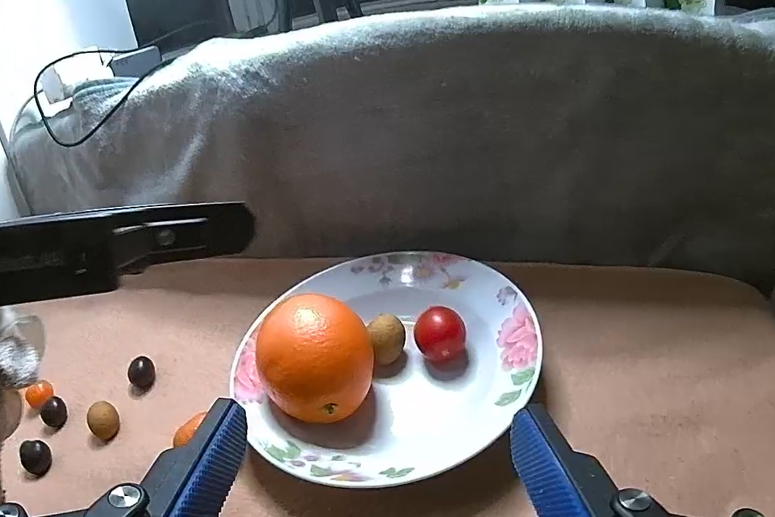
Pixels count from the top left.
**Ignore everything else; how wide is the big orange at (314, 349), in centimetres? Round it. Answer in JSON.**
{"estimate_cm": 6}

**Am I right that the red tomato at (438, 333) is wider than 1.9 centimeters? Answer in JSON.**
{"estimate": true}

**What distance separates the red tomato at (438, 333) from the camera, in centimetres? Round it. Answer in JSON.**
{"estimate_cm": 25}

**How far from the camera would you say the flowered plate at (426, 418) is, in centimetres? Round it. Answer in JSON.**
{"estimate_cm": 23}

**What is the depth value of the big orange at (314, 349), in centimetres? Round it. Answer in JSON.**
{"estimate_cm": 21}

